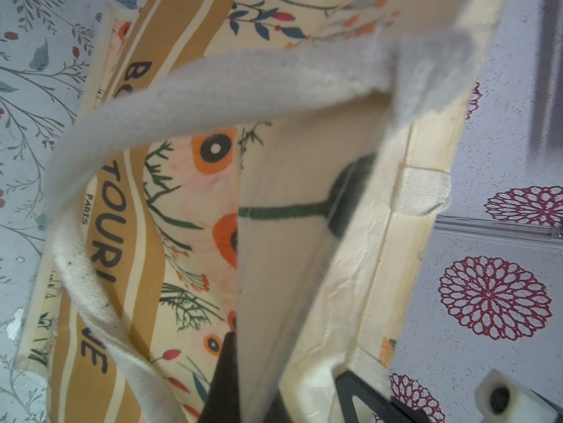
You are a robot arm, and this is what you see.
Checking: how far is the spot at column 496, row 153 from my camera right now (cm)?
58.8 centimeters or so.
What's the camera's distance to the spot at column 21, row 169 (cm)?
Roughly 19.8 centimeters.
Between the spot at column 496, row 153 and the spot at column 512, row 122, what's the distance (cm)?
roughly 8.7 centimeters
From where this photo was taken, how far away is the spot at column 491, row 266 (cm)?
76.0 centimeters.
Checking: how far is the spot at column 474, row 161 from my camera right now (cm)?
Maybe 62.9 centimeters.
